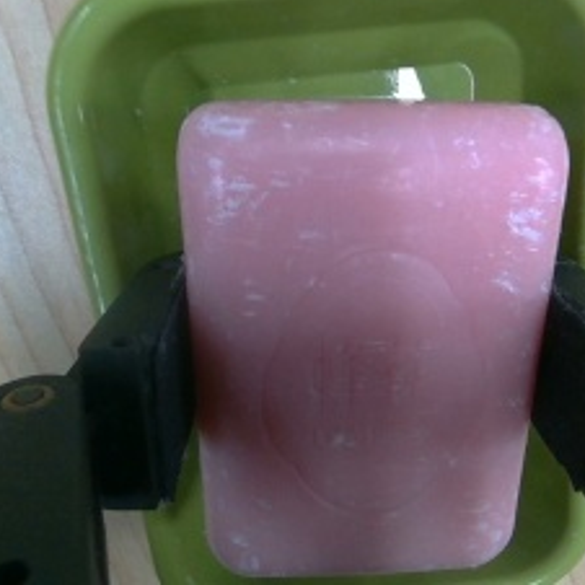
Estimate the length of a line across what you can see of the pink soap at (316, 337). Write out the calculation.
Real span ≈ 5.0 cm
Edges: (192, 337), (539, 337)
Span in the image = 539 - 192 = 347 px
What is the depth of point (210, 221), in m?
0.07
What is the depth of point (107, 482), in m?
0.07
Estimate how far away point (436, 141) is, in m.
0.07
